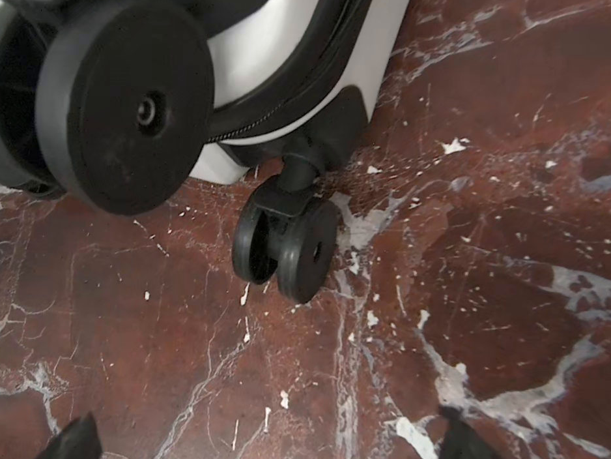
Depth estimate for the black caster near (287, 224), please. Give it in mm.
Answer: Close to 234 mm.
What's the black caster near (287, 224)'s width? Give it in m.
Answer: It's about 0.059 m across.
